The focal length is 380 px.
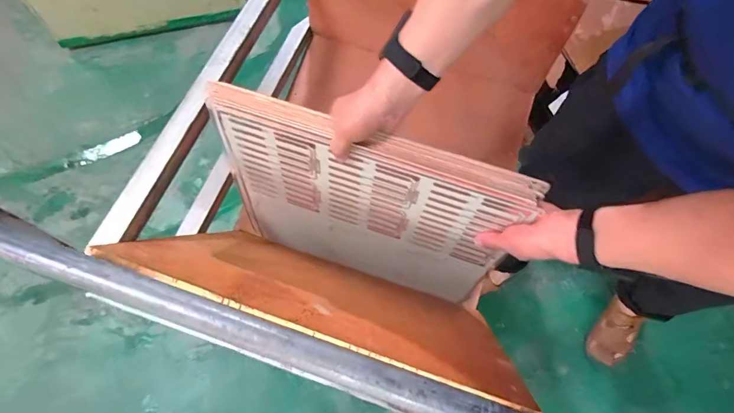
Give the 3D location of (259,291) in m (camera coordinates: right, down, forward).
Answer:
(-0.153, 0.122, 0.549)

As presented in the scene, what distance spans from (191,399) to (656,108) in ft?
3.836

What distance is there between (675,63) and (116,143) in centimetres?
159.0

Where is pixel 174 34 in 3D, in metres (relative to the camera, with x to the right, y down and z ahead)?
(-0.786, -0.704, 1.572)

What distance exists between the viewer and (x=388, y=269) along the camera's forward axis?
810mm

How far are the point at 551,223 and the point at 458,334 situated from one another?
0.737 feet

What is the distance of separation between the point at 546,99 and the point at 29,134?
5.657 feet

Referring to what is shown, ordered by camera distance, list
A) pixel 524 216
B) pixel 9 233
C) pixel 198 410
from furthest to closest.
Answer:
1. pixel 198 410
2. pixel 524 216
3. pixel 9 233

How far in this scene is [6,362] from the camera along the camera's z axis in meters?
1.065

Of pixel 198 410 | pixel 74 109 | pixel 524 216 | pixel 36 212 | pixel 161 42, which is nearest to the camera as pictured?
pixel 524 216

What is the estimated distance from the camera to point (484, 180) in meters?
0.520

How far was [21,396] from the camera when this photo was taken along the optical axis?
1052mm

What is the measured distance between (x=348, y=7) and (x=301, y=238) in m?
0.571

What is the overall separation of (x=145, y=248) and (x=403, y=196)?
1.298ft

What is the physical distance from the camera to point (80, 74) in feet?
4.851

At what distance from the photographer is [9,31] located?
1493 mm

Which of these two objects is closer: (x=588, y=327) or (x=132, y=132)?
(x=588, y=327)

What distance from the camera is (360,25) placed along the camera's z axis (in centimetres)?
96.3

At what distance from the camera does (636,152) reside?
0.572 meters

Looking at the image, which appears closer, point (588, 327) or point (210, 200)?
point (210, 200)

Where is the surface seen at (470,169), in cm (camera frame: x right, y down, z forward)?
(14.0, -5.0, 52.3)

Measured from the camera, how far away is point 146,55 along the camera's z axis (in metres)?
1.536

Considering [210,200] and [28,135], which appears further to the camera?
[28,135]
